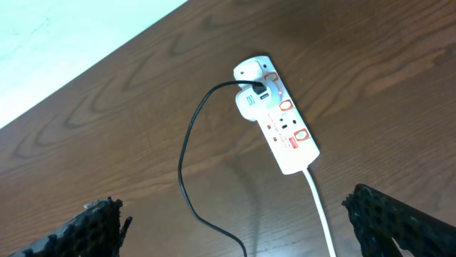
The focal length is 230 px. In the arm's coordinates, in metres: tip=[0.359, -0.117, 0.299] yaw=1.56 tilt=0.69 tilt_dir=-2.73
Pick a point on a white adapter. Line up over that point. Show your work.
White adapter: pixel (266, 106)
Spot straight below the gripper: (286, 183)
Offset right in the picture ≈ -0.021 m
Offset up in the picture ≈ 0.117 m
Picture right, in the arm's axes = (cos(yaw), sin(yaw)) = (cos(1.56), sin(1.56)) = (0.011, 1.000)
Picture up, in the arm's axes = (-sin(yaw), cos(yaw)) = (-1.000, 0.011)
Move = offset right × picture right + offset up × picture up = -0.021 × (0.011, 1.000) + 0.117 × (-1.000, 0.011) = (-0.117, -0.020) m
New position = tip + move = (0.359, -0.117) + (-0.117, -0.020) = (0.242, -0.137) m
Distance to move = √((-0.117)² + (-0.020)²) = 0.119 m
Lined up before the move (within 0.02 m)? 0.119 ≥ 0.02, so no
